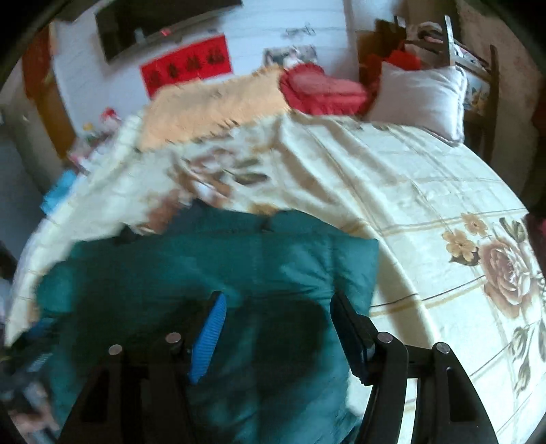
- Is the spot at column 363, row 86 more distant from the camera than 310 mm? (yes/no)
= Yes.
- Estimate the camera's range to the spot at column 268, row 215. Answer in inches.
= 9
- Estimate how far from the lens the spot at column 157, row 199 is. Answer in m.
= 0.35
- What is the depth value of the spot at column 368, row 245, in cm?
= 16
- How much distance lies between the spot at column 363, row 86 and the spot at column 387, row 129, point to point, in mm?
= 439
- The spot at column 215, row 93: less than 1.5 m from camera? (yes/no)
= Yes.
